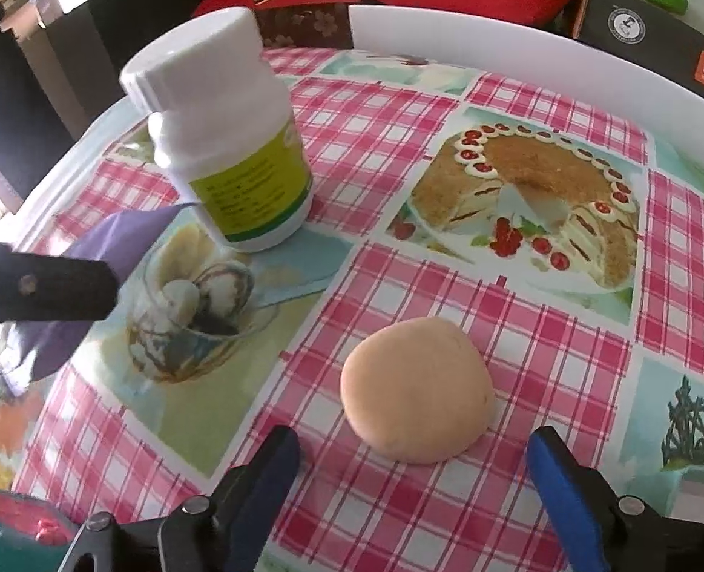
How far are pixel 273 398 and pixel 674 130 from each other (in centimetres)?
34.0

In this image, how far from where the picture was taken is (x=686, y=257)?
0.132 meters

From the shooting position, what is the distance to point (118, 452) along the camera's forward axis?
0.424 feet

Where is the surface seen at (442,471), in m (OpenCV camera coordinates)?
(0.029, 0.061, 0.108)

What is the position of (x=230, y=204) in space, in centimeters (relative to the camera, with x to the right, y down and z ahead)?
(-4.9, -3.3, 14.1)

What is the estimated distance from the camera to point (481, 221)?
0.161 meters

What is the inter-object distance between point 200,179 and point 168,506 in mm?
124

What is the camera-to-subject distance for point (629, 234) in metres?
0.144

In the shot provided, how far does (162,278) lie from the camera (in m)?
0.176

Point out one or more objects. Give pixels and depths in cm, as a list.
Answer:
- packet (119, 230): 12.0 cm
- white bottle (227, 133): 11.8 cm
- white board (555, 54): 22.6 cm

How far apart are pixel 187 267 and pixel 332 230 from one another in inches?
3.02

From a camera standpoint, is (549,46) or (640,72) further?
(549,46)

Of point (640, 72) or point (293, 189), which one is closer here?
point (293, 189)

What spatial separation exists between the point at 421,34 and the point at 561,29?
125 millimetres

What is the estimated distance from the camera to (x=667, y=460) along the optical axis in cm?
9.0

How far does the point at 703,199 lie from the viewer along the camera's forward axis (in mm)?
148

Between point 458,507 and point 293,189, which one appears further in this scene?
point 293,189

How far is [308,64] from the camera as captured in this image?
271 millimetres
